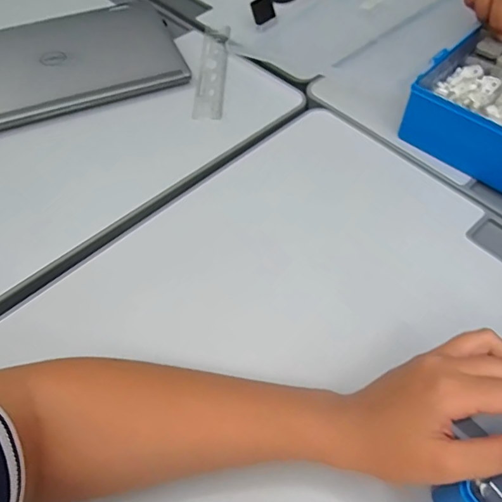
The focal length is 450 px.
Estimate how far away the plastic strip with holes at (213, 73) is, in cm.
59.2
